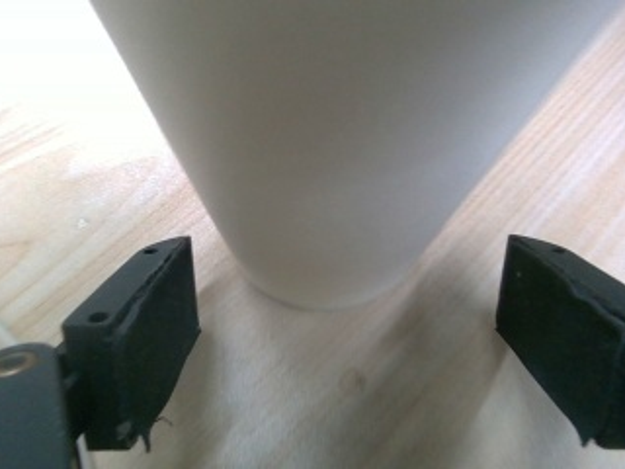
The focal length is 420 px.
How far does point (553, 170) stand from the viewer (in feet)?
0.431

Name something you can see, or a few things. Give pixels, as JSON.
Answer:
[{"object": "cup", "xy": [352, 147]}]

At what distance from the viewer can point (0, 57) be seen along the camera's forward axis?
15.9 centimetres

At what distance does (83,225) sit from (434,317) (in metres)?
0.100

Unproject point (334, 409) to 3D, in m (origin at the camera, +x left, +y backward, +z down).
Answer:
(-0.005, -0.095, 0.039)

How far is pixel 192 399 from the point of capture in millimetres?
96

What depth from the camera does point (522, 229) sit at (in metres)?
0.120

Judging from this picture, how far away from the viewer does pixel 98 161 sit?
0.436ft

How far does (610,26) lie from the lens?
6.78 inches

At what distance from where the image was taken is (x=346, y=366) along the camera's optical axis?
10.0cm

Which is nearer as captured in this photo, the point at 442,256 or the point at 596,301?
the point at 596,301

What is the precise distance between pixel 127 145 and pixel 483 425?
128 millimetres

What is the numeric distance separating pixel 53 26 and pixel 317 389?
17.9 cm

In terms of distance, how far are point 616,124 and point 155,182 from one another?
152mm

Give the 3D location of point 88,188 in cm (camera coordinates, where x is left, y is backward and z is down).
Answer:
(6.8, -12.7, -1.4)

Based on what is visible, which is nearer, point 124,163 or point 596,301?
point 596,301

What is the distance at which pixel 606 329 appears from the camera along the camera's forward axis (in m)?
0.063
